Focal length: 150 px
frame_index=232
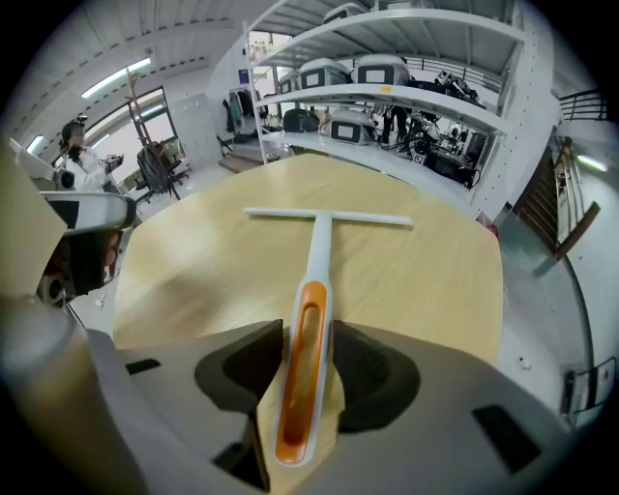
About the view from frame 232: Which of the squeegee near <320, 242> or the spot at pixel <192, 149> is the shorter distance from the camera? the squeegee near <320, 242>
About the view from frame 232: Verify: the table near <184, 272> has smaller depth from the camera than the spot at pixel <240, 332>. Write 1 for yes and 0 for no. 0
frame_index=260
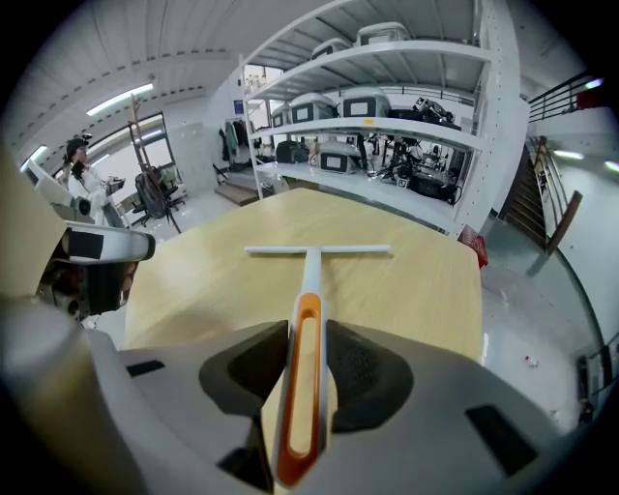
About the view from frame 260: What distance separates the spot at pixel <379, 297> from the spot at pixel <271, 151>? 5.589 meters
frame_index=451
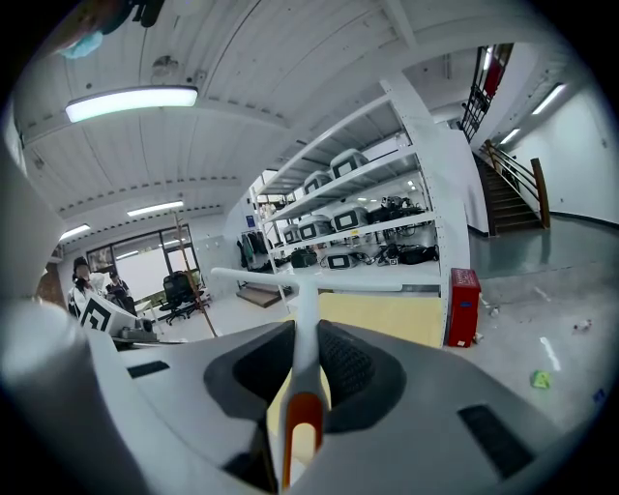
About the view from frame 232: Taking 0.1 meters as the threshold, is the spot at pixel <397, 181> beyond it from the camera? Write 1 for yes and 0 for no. 1
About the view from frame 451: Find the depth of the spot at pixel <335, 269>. 1.563 meters
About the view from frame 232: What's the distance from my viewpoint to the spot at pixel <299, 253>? 0.162 meters
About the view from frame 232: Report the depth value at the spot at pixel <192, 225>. 0.216 meters
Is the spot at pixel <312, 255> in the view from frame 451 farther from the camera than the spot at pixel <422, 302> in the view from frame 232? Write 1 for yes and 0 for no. 1
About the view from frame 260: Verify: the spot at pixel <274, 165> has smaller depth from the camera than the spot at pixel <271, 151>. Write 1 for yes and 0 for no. 1
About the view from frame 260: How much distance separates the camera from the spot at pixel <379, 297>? 0.172 meters
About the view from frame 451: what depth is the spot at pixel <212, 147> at 1.805 meters
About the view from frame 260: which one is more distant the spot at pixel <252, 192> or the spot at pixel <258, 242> the spot at pixel <252, 192>
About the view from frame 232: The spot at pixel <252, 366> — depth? 0.062 meters
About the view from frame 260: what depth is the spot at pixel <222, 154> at 3.345 meters
